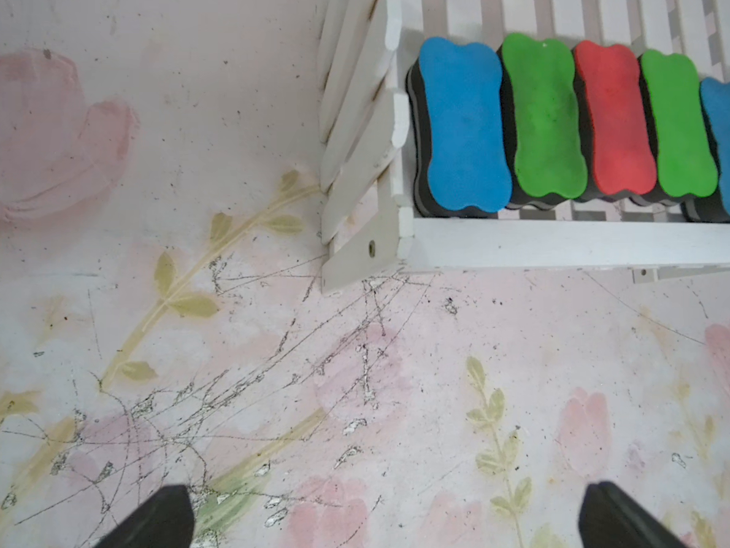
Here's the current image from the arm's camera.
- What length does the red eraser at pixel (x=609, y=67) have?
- 0.068 m
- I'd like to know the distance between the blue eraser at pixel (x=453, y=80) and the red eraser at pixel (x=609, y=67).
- 0.084 m
